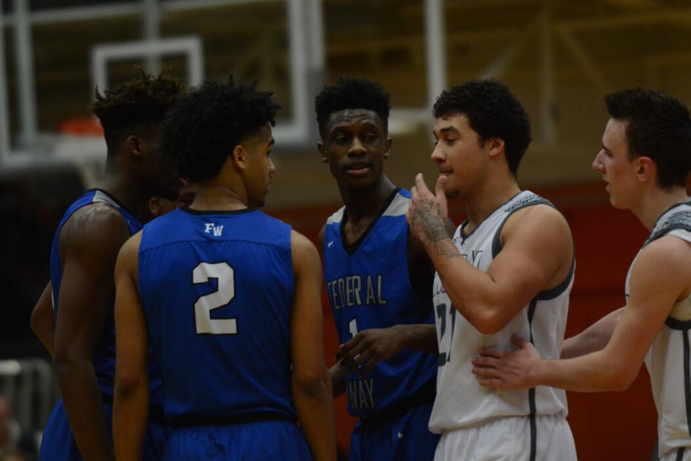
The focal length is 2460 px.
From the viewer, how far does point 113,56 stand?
2153cm

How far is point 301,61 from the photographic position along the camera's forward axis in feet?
66.9

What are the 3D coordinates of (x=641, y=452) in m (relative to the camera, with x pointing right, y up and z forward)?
(1.46, -1.09, 12.09)

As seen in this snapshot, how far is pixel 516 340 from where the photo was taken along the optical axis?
313 inches

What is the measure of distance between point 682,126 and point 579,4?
19308 mm

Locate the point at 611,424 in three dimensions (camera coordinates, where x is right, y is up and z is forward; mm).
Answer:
(1296, -945, 11982)

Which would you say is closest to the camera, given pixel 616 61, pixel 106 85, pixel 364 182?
pixel 364 182

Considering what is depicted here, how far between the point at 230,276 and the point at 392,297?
6.08 feet

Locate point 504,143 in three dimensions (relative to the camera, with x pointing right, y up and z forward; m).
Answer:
(0.54, 0.30, 8.38)

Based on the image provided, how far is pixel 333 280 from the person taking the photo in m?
9.71

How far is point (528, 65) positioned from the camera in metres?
28.9

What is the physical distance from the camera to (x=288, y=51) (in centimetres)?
2063

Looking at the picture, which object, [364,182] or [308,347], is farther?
[364,182]

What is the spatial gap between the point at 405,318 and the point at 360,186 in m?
0.62

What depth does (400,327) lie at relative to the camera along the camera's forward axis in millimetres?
8776

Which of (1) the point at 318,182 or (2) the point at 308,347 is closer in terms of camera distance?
(2) the point at 308,347

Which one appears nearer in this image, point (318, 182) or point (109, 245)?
point (109, 245)

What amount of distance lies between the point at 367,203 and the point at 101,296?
186 cm

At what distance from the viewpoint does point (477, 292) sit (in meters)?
7.67

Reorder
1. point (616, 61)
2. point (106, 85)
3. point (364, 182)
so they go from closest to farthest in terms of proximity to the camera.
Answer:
point (364, 182), point (106, 85), point (616, 61)

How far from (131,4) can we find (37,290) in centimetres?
1168

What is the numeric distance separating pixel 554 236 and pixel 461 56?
21.9 meters

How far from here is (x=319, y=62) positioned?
20.6 m
